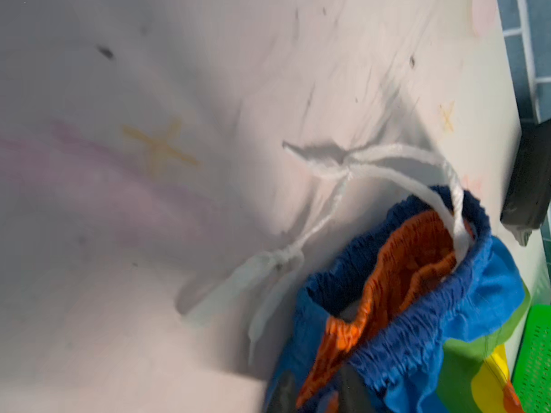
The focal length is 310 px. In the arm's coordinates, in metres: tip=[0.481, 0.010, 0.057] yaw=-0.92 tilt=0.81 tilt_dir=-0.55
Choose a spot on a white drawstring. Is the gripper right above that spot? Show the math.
White drawstring: pixel (364, 161)
Spot straight below the gripper: (238, 321)
Offset right in the image ≈ 0.077 m
Offset up in the image ≈ 0.056 m
Image right, in the arm's axes = (cos(yaw), sin(yaw)) = (cos(-0.92), sin(-0.92)) = (0.606, -0.796)
Image up, in the arm's axes = (-sin(yaw), cos(yaw)) = (0.796, 0.606)
Move = offset right * image right + offset up * image up = 0.077 * (0.606, -0.796) + 0.056 * (0.796, 0.606) = (0.091, -0.027) m
Goal = tip + move = (0.481, 0.010) + (0.091, -0.027) = (0.572, -0.017) m
Length of the move = sqrt(0.091^2 + (-0.027)^2) = 0.095 m
Lined up (within 0.02 m)? 0.095 >= 0.02, so no
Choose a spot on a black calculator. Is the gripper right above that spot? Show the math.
Black calculator: pixel (535, 171)
Spot straight below the gripper: (238, 321)
Offset right in the image ≈ 0.339 m
Offset up in the image ≈ 0.035 m
Image right, in the arm's axes = (cos(yaw), sin(yaw)) = (cos(-0.92), sin(-0.92)) = (0.606, -0.796)
Image up, in the arm's axes = (-sin(yaw), cos(yaw)) = (0.796, 0.606)
Move = offset right * image right + offset up * image up = 0.339 * (0.606, -0.796) + 0.035 * (0.796, 0.606) = (0.233, -0.249) m
Goal = tip + move = (0.481, 0.010) + (0.233, -0.249) = (0.714, -0.239) m
Length of the move = sqrt(0.233^2 + (-0.249)^2) = 0.341 m
Lined up (within 0.02 m)? 0.341 >= 0.02, so no
